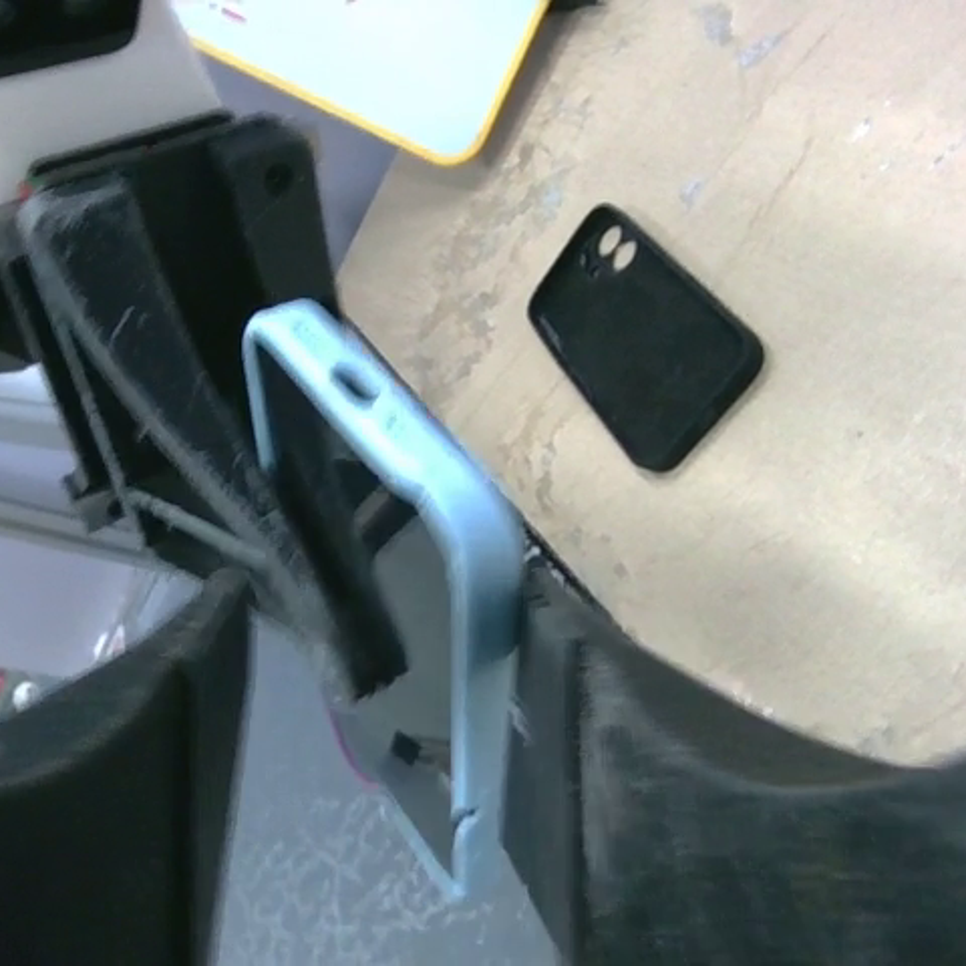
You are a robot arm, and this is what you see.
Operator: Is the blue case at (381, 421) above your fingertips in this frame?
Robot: yes
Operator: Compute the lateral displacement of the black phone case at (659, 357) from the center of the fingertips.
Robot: right: 12.4 centimeters
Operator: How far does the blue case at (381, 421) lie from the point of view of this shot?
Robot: 13.9 centimeters
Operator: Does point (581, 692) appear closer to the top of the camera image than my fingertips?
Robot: no
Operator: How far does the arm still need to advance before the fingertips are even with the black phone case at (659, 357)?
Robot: 22.2 centimeters
